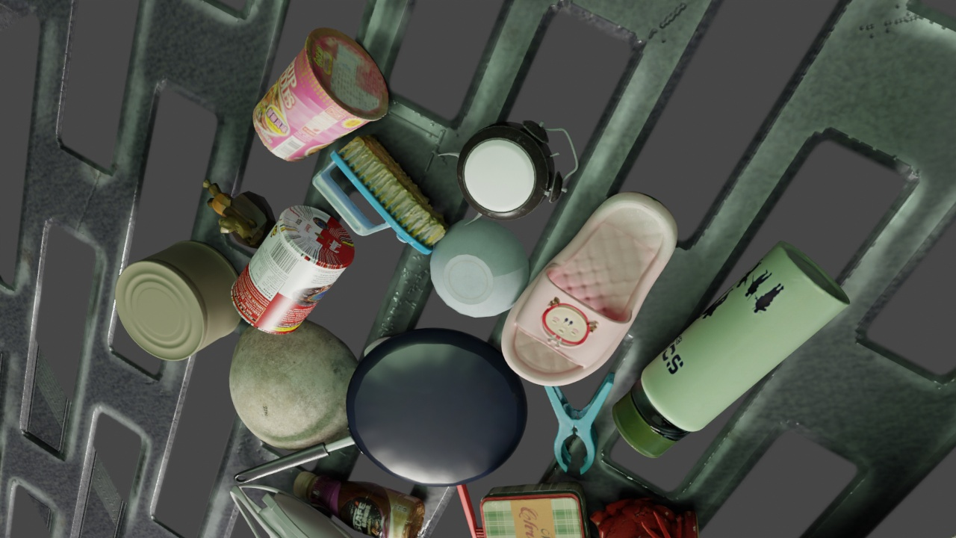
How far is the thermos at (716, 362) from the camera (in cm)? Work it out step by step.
Edges: (627, 444), (824, 271)
Physical size across the view ≈ 24.0 cm
Size in the image = √((824 - 627)² + (444 - 271)²) = 262 px
Focal length ≈ 690 px
Depth = focal length · physical size / size in the image = 690 · 24.0 / 262 = 63.2 cm
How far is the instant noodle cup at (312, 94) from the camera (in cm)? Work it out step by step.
Edges: (253, 124), (374, 60)
Physical size across the view ≈ 13.3 cm
Size in the image = √((374 - 253)² + (124 - 60)²) = 137 px
Depth = focal length · physical size / size in the image = 690 · 13.3 / 137 = 67.0 cm
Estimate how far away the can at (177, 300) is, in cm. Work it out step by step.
Edges: (114, 307), (235, 307)
Physical size across the view ≈ 14.3 cm
Size in the image = 235 - 114 = 121 px
Depth = focal length · physical size / size in the image = 690 · 14.3 / 121 = 81.5 cm
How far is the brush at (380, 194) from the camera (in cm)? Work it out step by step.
Edges: (335, 151), (426, 255)
Physical size across the view ≈ 13.9 cm
Size in the image = √((426 - 335)² + (255 - 151)²) = 138 px
Depth = focal length · physical size / size in the image = 690 · 13.9 / 138 = 69.5 cm
